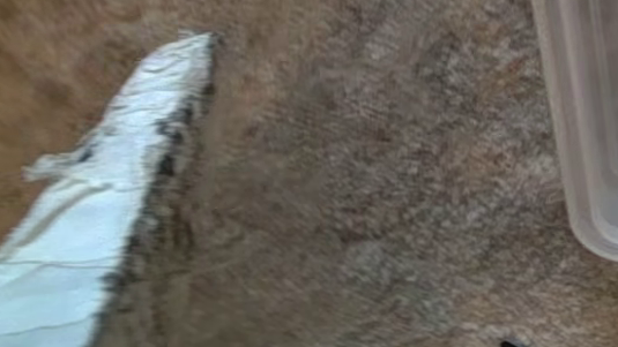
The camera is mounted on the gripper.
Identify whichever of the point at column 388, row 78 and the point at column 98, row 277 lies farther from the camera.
The point at column 388, row 78
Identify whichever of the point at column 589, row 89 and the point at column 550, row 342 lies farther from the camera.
The point at column 550, row 342
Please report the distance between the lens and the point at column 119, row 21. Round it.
19 centimeters
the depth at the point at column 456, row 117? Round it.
18 centimeters
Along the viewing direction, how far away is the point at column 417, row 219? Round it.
20 centimeters
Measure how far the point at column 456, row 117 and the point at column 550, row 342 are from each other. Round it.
8 centimeters
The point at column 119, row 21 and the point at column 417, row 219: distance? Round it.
9 centimeters
